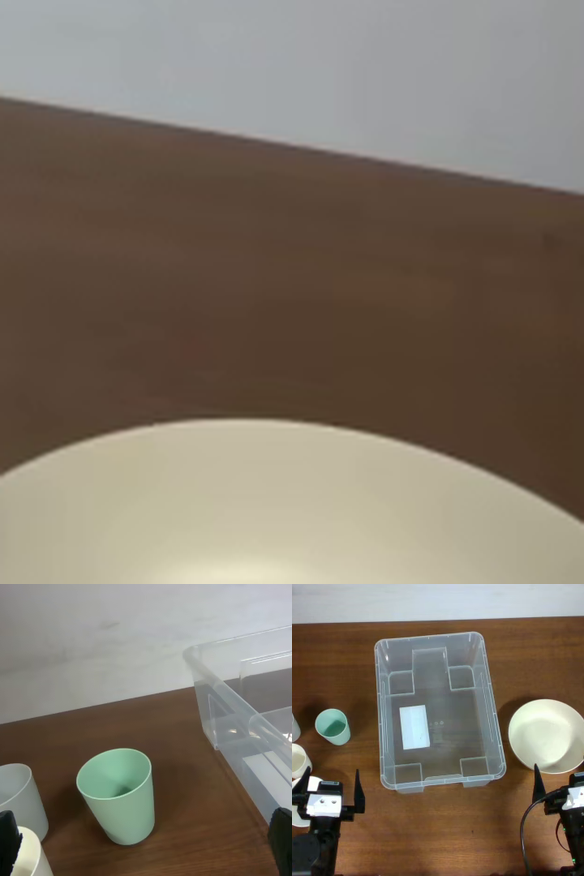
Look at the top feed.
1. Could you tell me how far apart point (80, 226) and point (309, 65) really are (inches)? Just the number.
6.3
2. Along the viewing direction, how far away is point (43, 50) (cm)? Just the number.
60.9
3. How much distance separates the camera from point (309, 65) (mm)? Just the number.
606
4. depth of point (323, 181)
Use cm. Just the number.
58.8
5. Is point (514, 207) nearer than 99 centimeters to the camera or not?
Yes.
